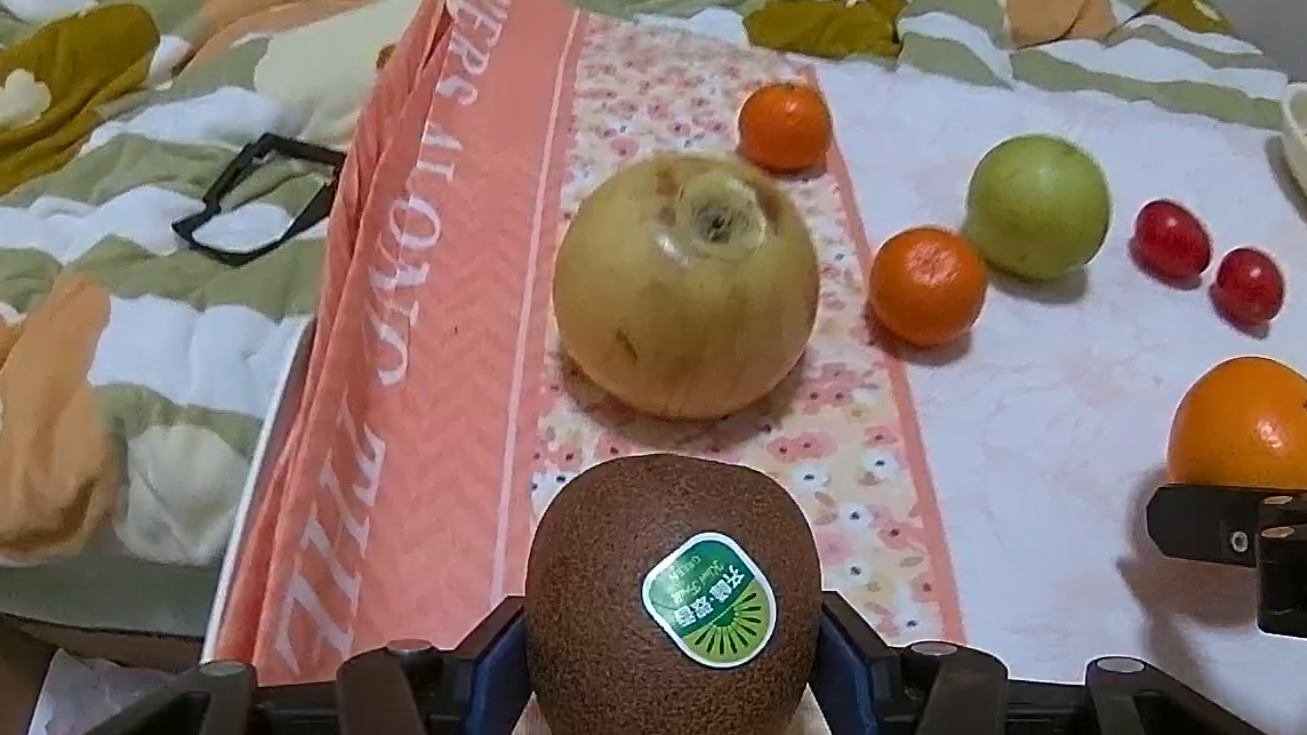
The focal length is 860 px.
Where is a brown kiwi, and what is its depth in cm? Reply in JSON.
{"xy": [662, 617], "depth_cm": 12.3}
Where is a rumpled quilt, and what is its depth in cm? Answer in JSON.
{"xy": [46, 104], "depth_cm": 62.1}
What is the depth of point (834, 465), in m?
0.232
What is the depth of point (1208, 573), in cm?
21.5
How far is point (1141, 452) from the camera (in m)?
0.242
